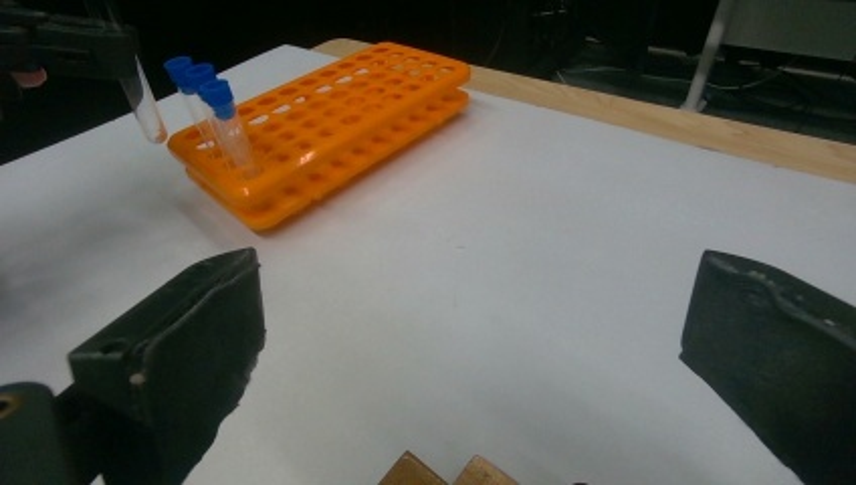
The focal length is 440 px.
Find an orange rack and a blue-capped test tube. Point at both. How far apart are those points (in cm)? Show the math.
Orange rack: at (328, 124), depth ≈ 34.1 cm
Blue-capped test tube: at (215, 91), depth ≈ 25.1 cm
Offset in the image plane ≈ 4.5 cm
Depth offset = 34.1 - 25.1 = 9.0 cm
Straight-line distance = √(offset in the image plane² + depth offset²) = √(4.5² + 9.0²) = 10.1 cm
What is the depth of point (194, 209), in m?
0.357
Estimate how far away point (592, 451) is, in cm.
19.6
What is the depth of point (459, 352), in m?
0.239
